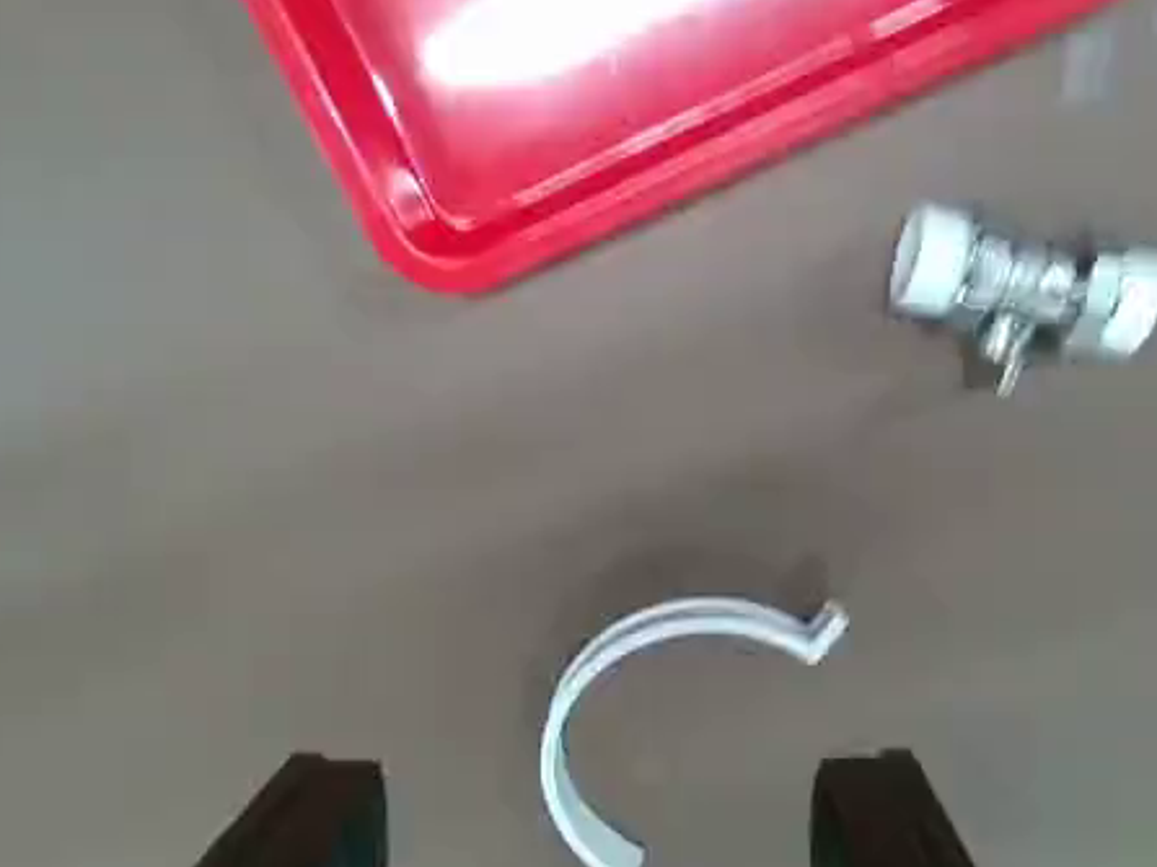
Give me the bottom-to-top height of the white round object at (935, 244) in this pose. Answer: 4.1 centimetres
